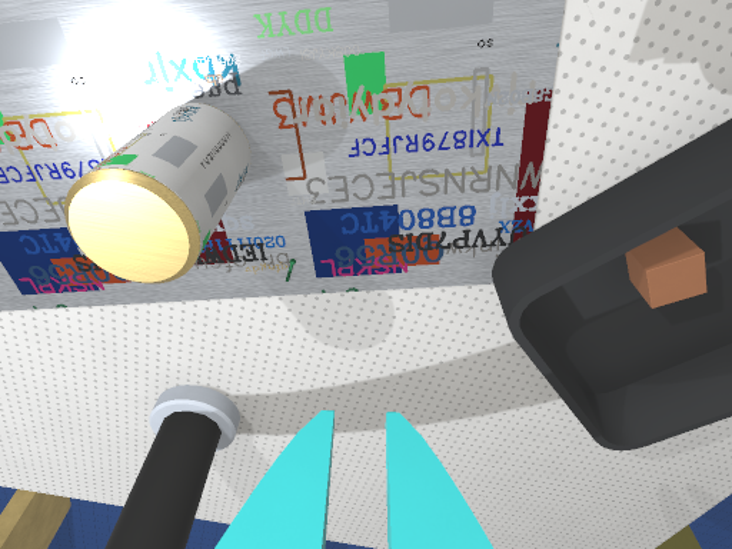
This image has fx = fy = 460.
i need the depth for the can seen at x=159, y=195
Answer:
21.6 cm.
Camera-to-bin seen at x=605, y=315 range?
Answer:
40.2 cm.
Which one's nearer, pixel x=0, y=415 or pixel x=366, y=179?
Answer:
Pixel x=366, y=179.
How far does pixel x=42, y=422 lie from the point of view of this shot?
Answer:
51.8 cm.
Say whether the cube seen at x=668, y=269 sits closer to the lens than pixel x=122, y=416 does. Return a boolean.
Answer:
True
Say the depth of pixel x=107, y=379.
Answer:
47.4 cm.
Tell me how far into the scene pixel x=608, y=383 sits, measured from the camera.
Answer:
45.2 cm.
